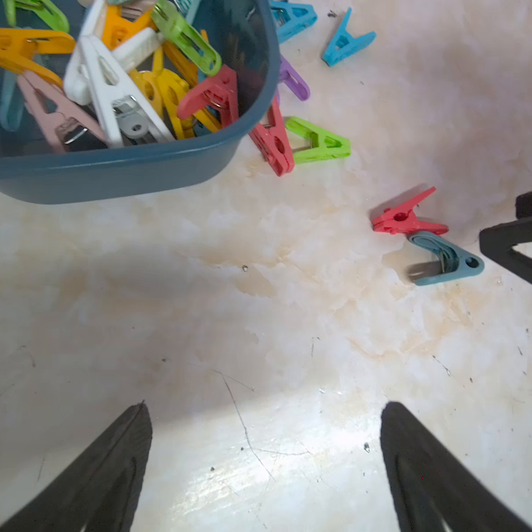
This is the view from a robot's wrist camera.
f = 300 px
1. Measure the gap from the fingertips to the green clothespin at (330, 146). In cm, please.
It measures 17.7 centimeters.
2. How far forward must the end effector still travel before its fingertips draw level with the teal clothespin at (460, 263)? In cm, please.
About 11.7 centimeters, forward only.
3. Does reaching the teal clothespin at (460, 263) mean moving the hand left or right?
Right.
